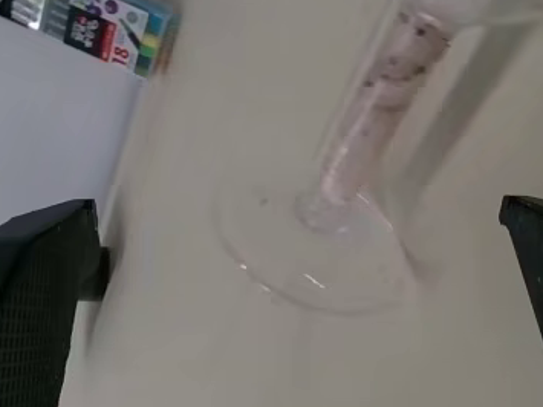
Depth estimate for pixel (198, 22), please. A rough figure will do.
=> approximately 19 inches
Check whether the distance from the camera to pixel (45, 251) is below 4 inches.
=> yep
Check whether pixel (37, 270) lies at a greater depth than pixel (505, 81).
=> nope
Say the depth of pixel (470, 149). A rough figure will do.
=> approximately 7 inches
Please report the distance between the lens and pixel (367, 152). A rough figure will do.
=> approximately 8 inches
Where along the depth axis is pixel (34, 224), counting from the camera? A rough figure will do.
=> approximately 3 inches
